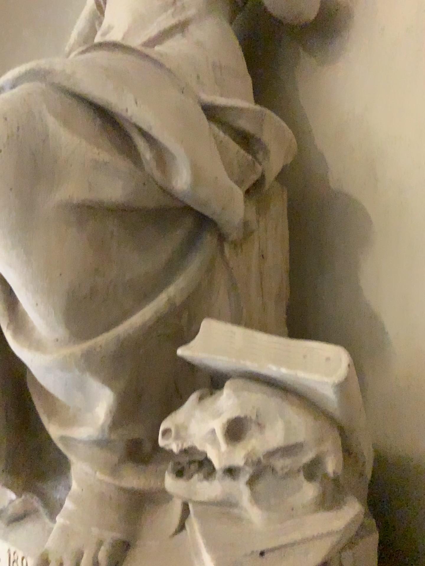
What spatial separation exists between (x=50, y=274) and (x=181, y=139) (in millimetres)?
445

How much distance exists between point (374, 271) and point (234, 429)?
0.86 metres

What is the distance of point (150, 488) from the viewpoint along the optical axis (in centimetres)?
119

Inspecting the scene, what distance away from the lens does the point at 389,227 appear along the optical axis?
5.13 feet

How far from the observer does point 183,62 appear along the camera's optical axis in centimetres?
141

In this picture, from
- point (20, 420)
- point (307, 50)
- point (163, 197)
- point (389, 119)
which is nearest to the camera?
point (163, 197)

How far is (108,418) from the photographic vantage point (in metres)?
1.15

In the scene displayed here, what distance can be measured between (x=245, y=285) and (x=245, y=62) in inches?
51.8

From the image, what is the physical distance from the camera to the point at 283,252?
5.46ft

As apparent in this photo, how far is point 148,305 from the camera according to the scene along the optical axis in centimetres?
118

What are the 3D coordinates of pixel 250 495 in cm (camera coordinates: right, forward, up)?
(8, 100, -45)

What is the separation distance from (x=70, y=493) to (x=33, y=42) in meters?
2.87

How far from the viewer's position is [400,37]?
1576 millimetres

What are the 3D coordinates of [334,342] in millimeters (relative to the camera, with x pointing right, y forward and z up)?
(451, 1770, -229)

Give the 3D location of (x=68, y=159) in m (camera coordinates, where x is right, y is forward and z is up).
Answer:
(-0.32, 1.06, 0.27)

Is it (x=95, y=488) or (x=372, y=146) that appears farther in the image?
(x=372, y=146)

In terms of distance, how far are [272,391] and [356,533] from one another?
1.56 ft

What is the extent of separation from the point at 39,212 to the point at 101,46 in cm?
78

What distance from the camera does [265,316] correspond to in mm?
1540

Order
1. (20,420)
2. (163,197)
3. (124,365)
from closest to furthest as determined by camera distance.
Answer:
(124,365) → (163,197) → (20,420)

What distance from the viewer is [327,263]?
181cm

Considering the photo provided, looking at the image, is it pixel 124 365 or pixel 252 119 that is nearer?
pixel 124 365

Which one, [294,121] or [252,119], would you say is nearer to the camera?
[252,119]
